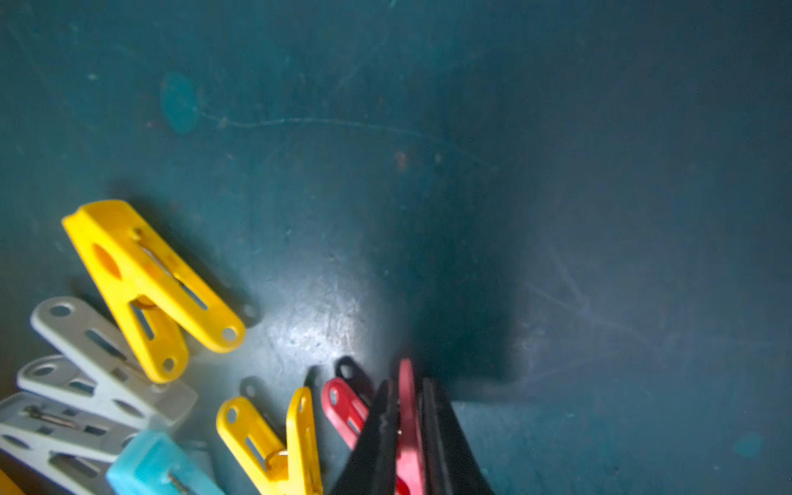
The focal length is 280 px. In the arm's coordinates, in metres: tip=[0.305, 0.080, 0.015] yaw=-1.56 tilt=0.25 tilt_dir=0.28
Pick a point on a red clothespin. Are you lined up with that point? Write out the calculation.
Red clothespin: pixel (344, 407)
Spot straight below the gripper: (414, 402)
Offset right in the image ≈ -0.025 m
Offset up in the image ≈ -0.004 m
Image right, in the arm's axes = (cos(yaw), sin(yaw)) = (cos(-1.56), sin(-1.56)) = (0.011, -1.000)
Image up, in the arm's axes = (-sin(yaw), cos(yaw)) = (1.000, 0.011)
Move = offset right × image right + offset up × image up = -0.025 × (0.011, -1.000) + (-0.004) × (1.000, 0.011) = (-0.004, 0.025) m
Target = tip + move = (0.305, 0.080) + (-0.004, 0.025) = (0.301, 0.105) m
Length of the move = √((-0.004)² + 0.025²) = 0.025 m
Lined up (within 0.02 m)? 0.025 ≥ 0.02, so no
